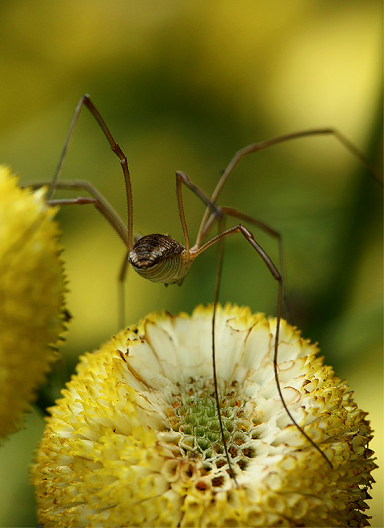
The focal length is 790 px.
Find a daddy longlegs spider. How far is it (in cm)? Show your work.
Position in the image: (176, 255)
Endpoints: (73, 123), (330, 464)
Size in the image = sqrt((330 - 73)**2 + (464 - 123)**2) = 427 px
Actual size ~ 3.3 cm
Distance from the camera = focal length * actual size / size in the image = 790 * 3.3 / 427 = 6.1 cm
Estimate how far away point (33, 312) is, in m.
0.043
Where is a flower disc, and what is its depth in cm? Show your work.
Position in the image: (177, 436)
Endpoints: (43, 439), (369, 428)
Size in the image = sqrt((369 - 43)**2 + (439 - 428)**2) = 326 px
Actual size ~ 1.9 cm
Distance from the camera = focal length * actual size / size in the image = 790 * 1.9 / 326 = 4.6 cm
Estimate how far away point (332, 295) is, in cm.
7.6
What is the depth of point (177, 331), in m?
0.055
